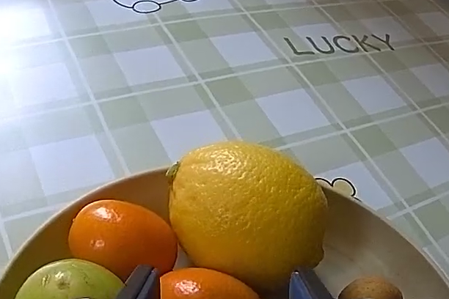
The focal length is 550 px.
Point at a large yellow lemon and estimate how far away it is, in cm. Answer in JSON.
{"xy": [246, 211], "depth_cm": 19.9}
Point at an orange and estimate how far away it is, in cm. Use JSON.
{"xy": [116, 234], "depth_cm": 19.5}
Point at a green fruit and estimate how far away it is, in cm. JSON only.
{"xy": [59, 281], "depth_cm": 16.5}
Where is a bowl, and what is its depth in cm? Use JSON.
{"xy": [361, 244], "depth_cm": 23.7}
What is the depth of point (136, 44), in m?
0.333
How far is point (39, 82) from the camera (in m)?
0.294
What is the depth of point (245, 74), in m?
0.332
